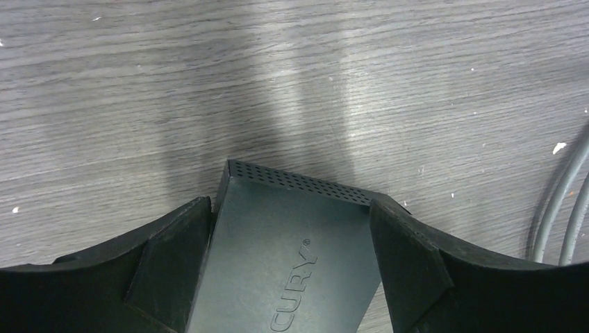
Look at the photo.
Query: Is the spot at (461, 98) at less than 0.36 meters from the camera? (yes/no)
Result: yes
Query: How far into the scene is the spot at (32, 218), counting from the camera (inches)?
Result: 5.4 inches, roughly.
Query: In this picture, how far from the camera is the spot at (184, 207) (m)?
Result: It's 0.124 meters away.
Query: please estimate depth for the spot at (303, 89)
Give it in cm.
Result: Close to 14.7 centimeters.
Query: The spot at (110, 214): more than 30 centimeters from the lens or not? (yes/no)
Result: no
